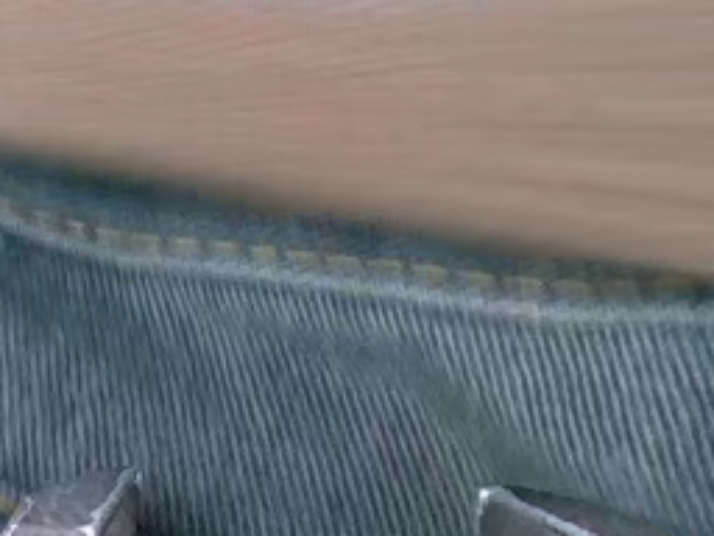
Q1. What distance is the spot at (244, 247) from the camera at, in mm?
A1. 111

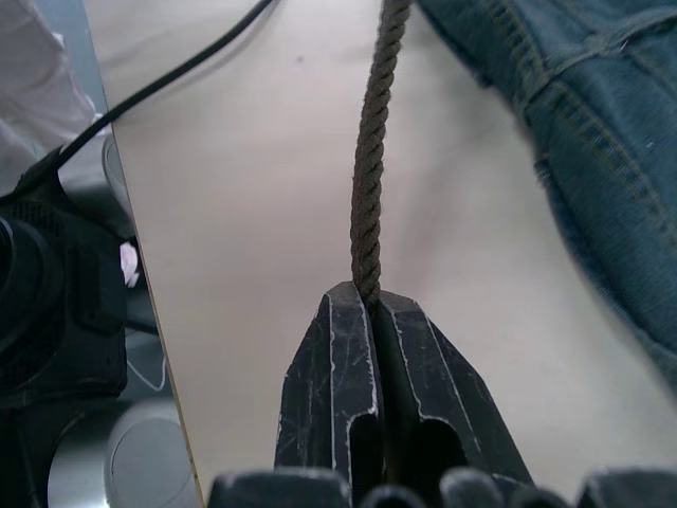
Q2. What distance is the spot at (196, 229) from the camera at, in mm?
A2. 192

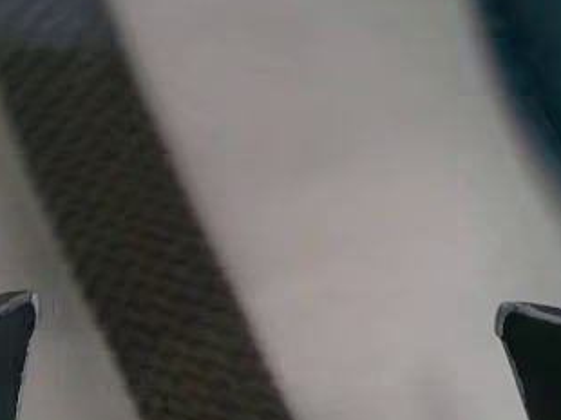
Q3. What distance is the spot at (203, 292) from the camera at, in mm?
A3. 133

